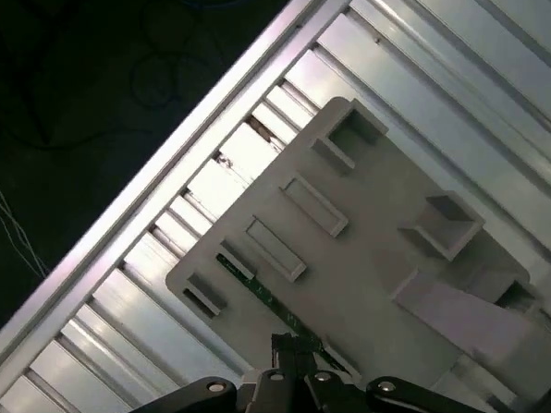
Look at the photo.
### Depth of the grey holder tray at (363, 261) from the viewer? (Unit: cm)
The grey holder tray at (363, 261) appears at a camera distance of 29.1 cm.

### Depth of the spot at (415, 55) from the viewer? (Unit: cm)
The spot at (415, 55) appears at a camera distance of 30.1 cm.

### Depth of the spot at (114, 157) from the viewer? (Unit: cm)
The spot at (114, 157) appears at a camera distance of 111.8 cm.

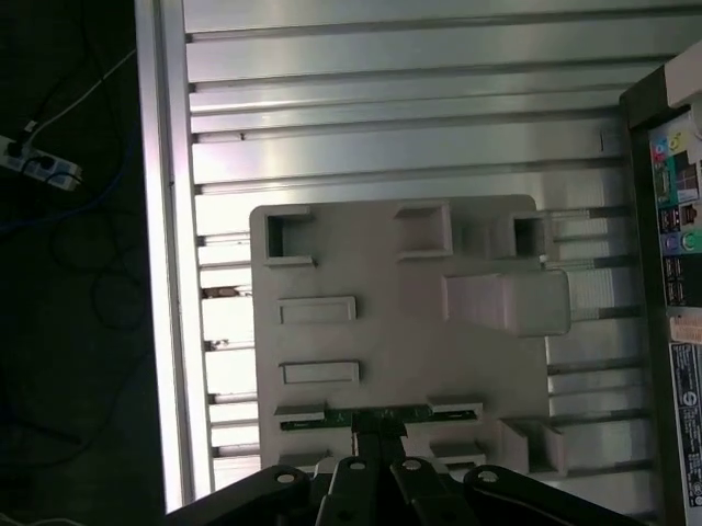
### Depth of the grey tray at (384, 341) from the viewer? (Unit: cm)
The grey tray at (384, 341) appears at a camera distance of 32.2 cm.

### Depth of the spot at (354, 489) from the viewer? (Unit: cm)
The spot at (354, 489) appears at a camera distance of 10.3 cm.

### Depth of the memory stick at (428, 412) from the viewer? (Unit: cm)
The memory stick at (428, 412) appears at a camera distance of 30.8 cm.

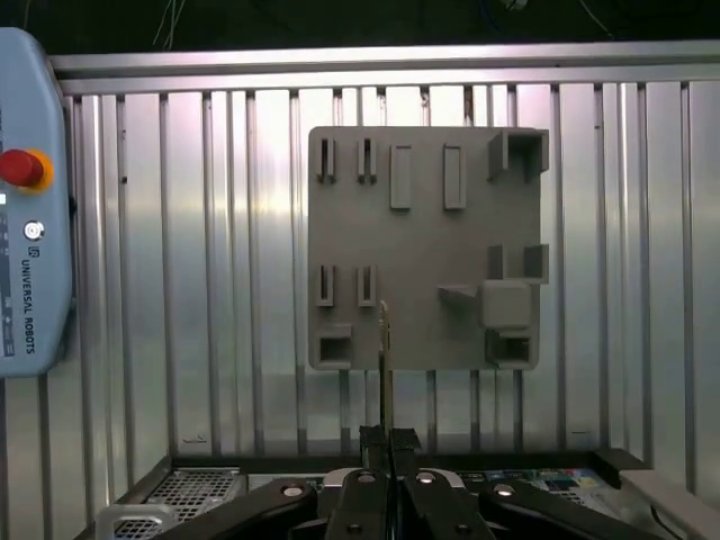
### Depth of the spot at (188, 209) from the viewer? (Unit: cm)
The spot at (188, 209) appears at a camera distance of 40.5 cm.

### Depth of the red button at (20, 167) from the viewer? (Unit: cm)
The red button at (20, 167) appears at a camera distance of 35.2 cm.

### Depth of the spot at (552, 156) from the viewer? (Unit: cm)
The spot at (552, 156) appears at a camera distance of 40.7 cm.

